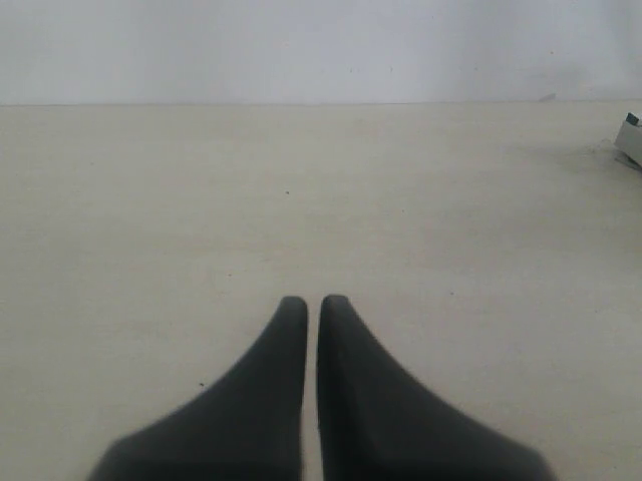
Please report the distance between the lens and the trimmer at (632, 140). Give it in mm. 542mm
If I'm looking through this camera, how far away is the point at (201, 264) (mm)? 408mm
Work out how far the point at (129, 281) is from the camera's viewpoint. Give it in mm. 391mm
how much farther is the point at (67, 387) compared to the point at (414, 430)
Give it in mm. 249mm
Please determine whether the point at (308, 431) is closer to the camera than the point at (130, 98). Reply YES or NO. YES
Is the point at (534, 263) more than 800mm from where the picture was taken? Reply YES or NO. NO
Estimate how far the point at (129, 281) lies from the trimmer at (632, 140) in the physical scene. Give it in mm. 529mm
